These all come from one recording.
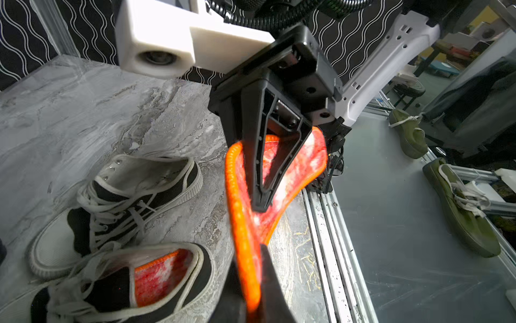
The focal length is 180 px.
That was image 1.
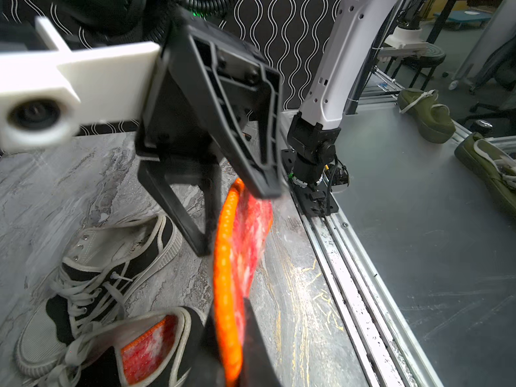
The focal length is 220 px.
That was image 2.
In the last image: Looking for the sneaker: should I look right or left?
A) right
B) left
B
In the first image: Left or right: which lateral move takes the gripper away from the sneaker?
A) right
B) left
A
